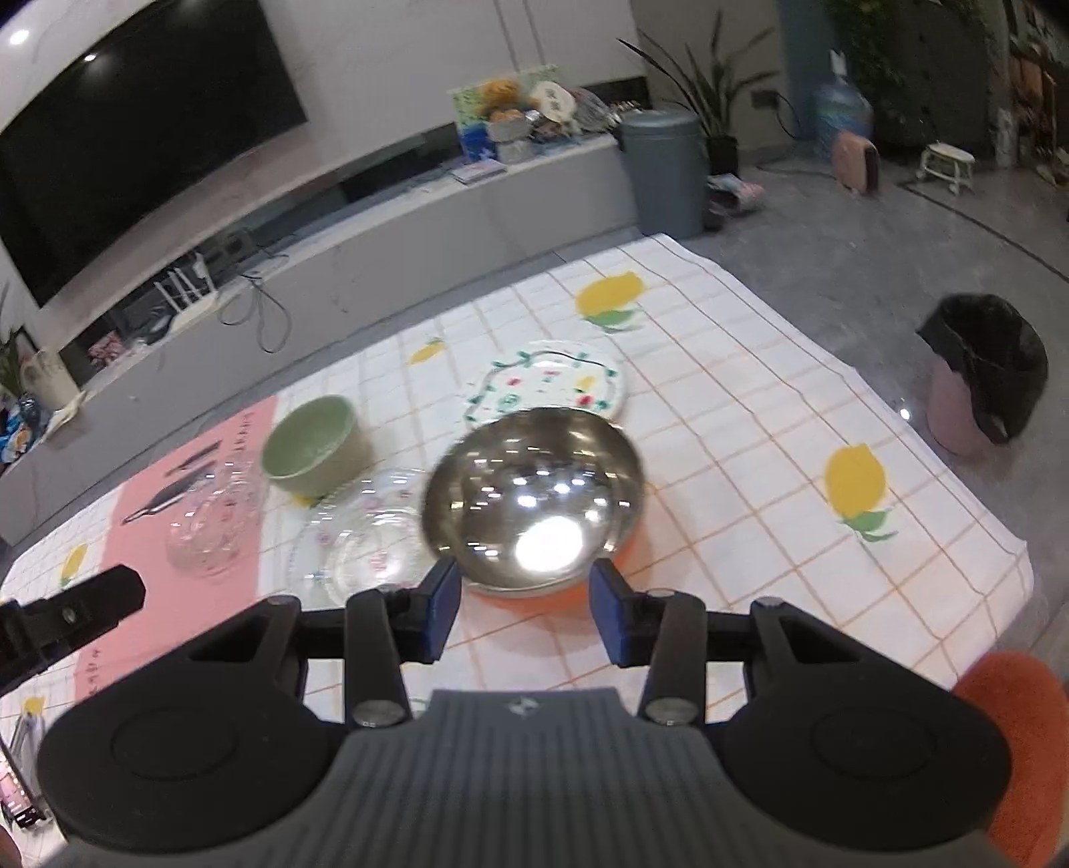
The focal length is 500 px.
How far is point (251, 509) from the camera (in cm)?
42.3
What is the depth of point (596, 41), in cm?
129.7
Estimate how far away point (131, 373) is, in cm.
125.6
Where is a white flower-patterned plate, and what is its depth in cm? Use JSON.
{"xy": [548, 388], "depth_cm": 42.1}
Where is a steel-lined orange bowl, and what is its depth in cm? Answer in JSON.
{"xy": [535, 495], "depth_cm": 29.2}
